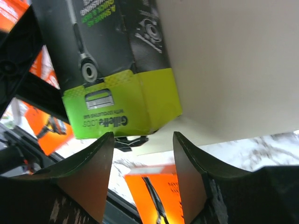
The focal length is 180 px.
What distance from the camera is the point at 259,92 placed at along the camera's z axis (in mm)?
158

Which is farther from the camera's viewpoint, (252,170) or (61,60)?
(252,170)

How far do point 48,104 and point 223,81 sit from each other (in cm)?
17.4

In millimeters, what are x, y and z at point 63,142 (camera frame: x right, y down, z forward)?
(-157, 52, 327)

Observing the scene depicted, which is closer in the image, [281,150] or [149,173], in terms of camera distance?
[281,150]

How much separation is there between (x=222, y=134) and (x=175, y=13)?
12.8cm

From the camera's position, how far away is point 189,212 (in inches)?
3.77

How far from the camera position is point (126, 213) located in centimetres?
32.8

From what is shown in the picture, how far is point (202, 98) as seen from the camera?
18.5 cm

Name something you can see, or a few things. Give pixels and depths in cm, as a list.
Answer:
- black Gillette razor pack (117, 93): 13.6 cm

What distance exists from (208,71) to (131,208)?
0.853 feet

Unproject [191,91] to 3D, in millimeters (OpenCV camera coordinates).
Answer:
(42, -22, 188)

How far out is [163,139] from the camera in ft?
0.747

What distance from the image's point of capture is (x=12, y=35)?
162 millimetres

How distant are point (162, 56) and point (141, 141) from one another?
0.247ft

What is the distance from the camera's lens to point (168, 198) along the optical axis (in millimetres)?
223

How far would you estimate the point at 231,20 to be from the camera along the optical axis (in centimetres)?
15.4

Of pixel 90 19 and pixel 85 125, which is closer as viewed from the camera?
pixel 90 19
